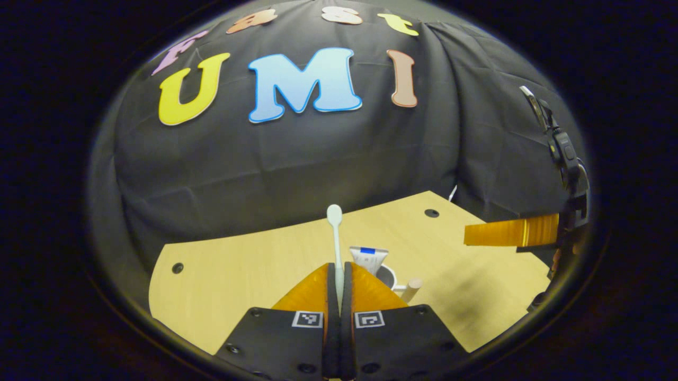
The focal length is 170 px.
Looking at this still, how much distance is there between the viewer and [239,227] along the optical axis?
1.858ft

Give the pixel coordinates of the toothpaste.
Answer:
(368, 259)

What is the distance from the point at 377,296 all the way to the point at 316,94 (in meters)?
0.619

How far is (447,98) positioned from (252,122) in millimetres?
924

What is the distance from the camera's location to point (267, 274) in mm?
335

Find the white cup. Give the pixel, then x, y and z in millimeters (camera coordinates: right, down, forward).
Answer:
(389,277), at (83, 152, 240)

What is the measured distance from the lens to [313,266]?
367 millimetres

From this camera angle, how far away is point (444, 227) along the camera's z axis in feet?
1.566

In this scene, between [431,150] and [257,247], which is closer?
[257,247]

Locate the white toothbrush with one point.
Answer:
(335,238)

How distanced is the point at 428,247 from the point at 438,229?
4.20 inches

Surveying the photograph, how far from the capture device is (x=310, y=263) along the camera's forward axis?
37.7 cm

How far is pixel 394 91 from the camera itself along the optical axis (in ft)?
1.757

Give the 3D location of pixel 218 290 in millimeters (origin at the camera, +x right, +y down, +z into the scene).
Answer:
(-284, 254, 262)

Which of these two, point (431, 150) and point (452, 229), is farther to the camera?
point (431, 150)

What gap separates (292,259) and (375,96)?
66.1 cm

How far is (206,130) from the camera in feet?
1.286

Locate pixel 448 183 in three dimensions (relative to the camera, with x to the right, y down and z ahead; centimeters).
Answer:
(63.3, -7.8, 83.5)

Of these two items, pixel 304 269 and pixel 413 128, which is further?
pixel 413 128

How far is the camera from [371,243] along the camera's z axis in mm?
443
